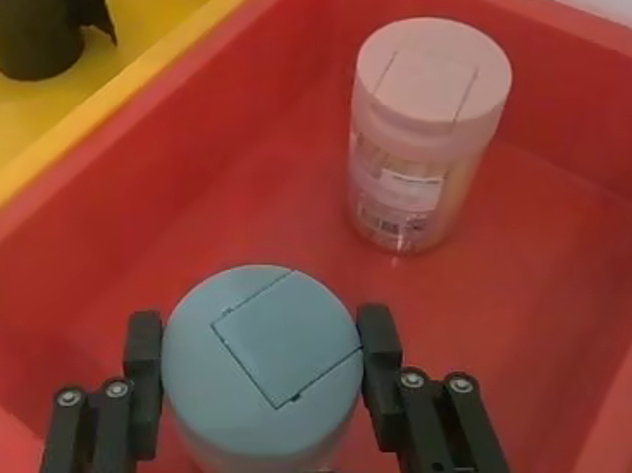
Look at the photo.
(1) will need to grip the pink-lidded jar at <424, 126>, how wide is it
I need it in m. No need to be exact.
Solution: Looks like 0.05 m.
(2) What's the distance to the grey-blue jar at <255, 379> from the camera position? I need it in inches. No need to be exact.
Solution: 6 in from the camera.
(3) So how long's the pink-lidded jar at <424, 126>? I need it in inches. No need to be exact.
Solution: Maybe 3 in.
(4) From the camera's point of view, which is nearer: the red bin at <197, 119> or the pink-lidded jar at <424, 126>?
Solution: The pink-lidded jar is closer to the camera.
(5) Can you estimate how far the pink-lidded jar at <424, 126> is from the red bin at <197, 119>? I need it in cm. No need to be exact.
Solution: They're about 9 cm apart.
